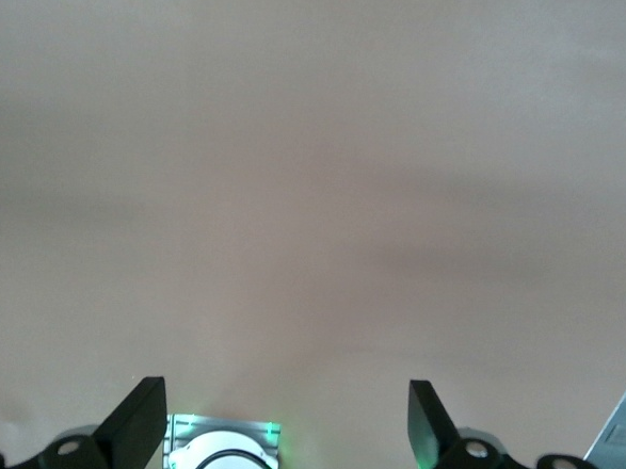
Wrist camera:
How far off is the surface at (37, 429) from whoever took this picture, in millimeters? Close to 677 mm.
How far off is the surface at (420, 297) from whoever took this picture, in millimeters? Close to 605 mm.
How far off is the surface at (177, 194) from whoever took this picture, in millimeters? Close to 537 mm.
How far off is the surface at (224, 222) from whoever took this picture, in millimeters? Close to 554 mm.
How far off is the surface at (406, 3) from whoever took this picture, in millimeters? Close to 464 mm.
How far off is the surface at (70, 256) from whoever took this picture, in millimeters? Close to 565 mm.
